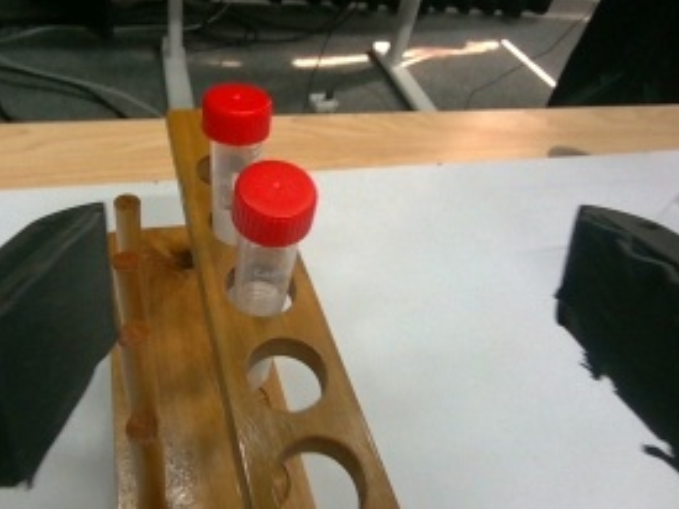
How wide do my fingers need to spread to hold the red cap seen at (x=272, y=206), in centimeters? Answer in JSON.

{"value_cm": 1.9}

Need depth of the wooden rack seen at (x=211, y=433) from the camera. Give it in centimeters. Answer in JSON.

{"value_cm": 20.3}

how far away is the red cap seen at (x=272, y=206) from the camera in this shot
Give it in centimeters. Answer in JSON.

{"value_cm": 12.9}

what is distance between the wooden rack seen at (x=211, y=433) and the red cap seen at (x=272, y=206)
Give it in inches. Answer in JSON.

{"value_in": 4.6}

